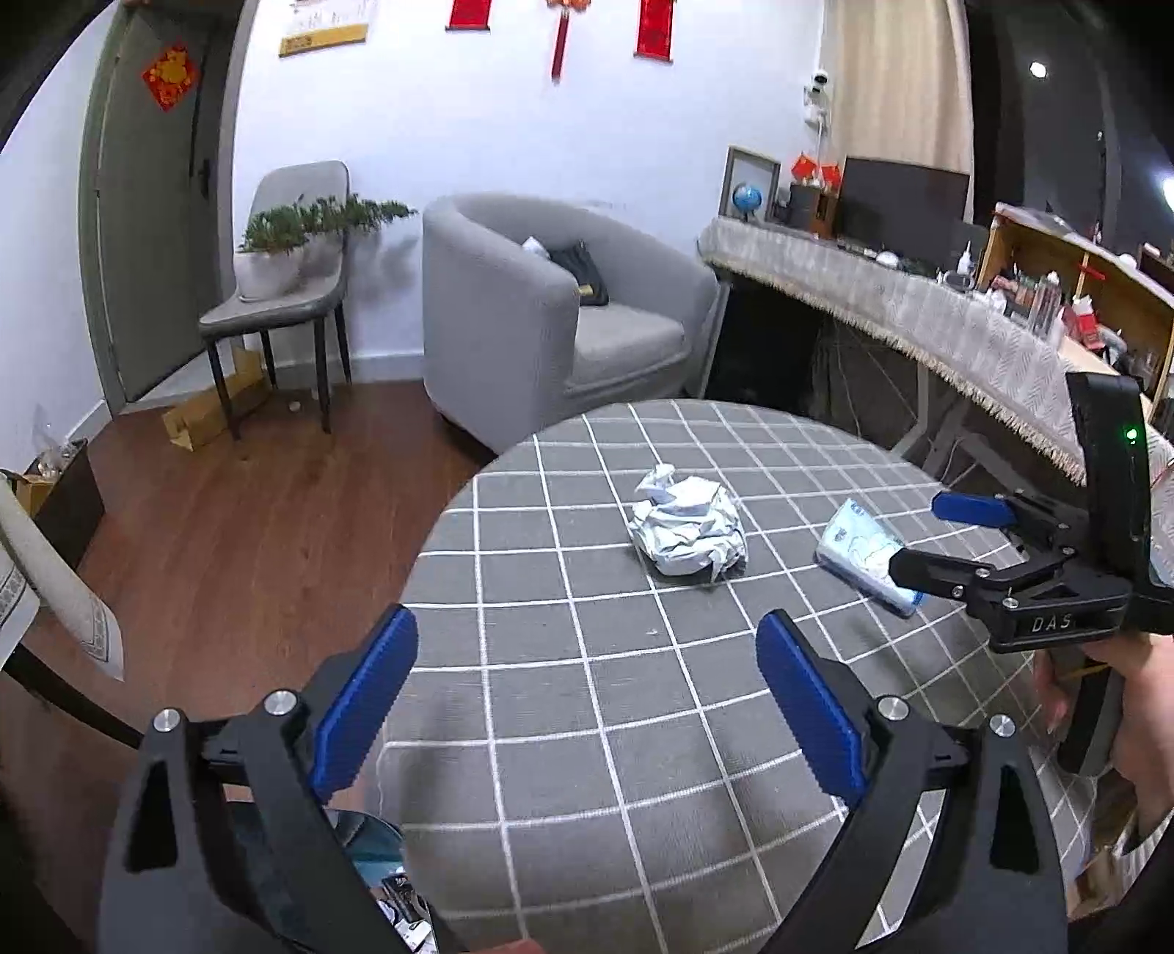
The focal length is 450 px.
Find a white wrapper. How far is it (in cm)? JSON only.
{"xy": [687, 525], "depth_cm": 20.5}
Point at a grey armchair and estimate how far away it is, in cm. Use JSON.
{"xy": [515, 359], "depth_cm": 86.3}
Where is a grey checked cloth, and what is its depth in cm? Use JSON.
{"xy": [593, 773], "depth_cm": 13.6}
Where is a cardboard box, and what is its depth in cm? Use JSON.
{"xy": [250, 395], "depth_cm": 122.9}
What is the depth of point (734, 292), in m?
1.378
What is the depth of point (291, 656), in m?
0.640
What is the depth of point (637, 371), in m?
1.076
